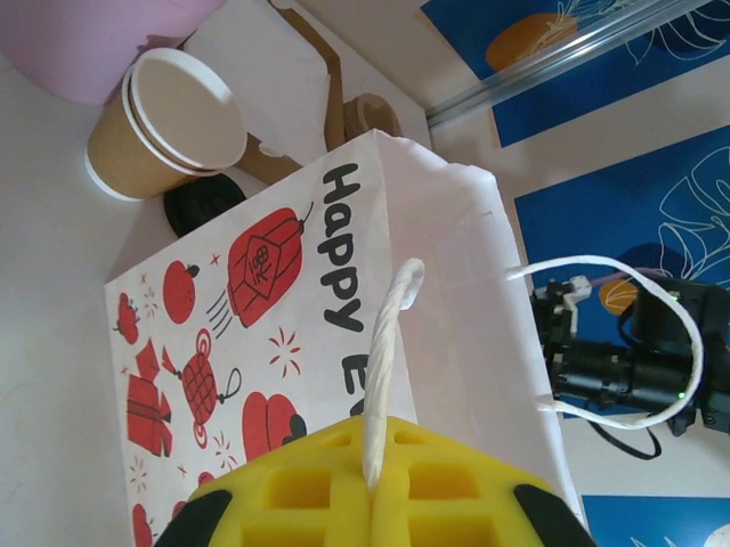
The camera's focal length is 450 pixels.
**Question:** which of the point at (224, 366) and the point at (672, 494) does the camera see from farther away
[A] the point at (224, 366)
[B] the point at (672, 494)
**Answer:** [B]

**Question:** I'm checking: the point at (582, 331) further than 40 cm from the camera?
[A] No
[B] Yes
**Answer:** [B]

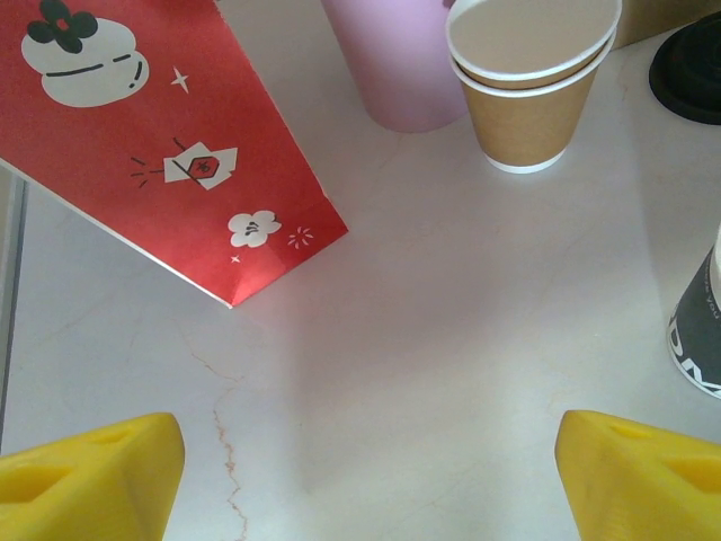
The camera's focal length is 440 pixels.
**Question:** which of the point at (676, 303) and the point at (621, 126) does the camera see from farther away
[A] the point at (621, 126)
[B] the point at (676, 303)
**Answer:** [A]

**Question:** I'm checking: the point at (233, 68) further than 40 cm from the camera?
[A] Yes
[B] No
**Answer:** [B]

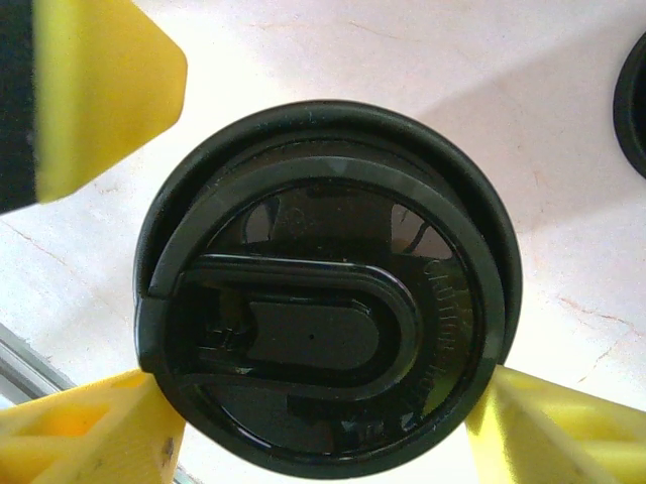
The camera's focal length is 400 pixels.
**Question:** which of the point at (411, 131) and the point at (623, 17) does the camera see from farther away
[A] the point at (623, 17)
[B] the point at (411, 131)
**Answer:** [A]

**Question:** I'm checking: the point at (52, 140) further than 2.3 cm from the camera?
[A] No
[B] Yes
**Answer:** [B]

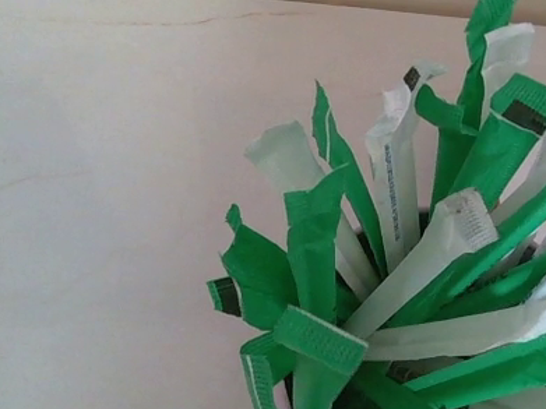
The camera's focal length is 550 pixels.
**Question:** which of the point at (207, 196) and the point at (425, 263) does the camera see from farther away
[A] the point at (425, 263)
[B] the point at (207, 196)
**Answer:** [B]

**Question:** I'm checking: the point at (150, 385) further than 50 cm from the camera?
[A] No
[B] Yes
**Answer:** [A]

